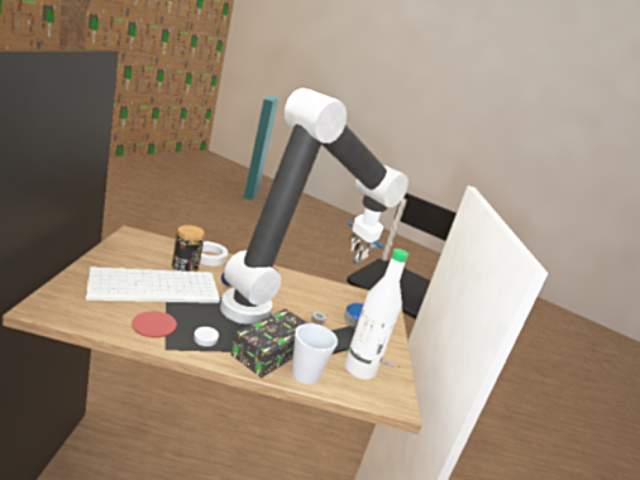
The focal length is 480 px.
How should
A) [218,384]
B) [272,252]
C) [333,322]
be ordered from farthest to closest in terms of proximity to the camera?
[218,384]
[333,322]
[272,252]

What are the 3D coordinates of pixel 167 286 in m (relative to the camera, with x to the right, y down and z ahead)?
(-0.377, 0.114, 1.176)

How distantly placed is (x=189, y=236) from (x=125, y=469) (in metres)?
0.915

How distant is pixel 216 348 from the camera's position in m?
1.032

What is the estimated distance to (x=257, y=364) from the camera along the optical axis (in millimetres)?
983

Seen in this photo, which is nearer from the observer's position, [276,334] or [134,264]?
[276,334]

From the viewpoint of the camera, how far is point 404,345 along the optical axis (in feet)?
4.056

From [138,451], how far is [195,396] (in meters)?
0.340

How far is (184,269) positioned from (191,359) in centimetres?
34.8

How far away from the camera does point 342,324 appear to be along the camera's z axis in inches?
49.38

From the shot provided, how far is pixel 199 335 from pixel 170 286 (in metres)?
0.200

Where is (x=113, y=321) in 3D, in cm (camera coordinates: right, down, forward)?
(-44.7, 17.6, 102.8)

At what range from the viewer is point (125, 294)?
1.099m

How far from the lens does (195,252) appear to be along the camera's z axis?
1261 mm

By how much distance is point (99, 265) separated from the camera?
1.211 meters

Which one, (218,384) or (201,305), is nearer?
(201,305)

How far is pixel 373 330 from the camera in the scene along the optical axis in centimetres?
102.2
